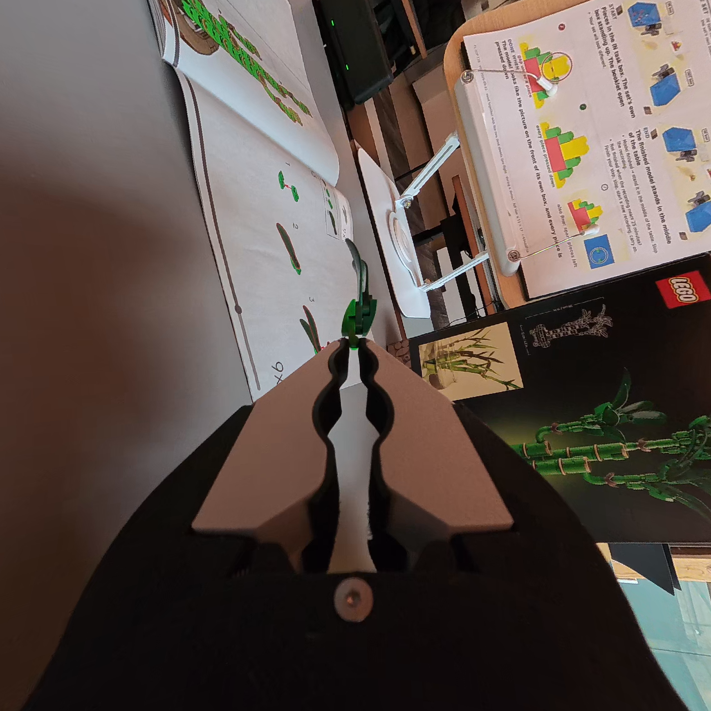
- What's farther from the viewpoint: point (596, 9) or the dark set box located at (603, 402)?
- That would be point (596, 9).
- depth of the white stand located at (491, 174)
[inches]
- Roughly 13.5 in from the viewpoint.
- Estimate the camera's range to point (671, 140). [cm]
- I'd say 33.7 cm.
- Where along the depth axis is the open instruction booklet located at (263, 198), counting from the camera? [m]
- I'd say 0.222 m.
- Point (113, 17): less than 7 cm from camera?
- No
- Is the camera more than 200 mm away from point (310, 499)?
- No
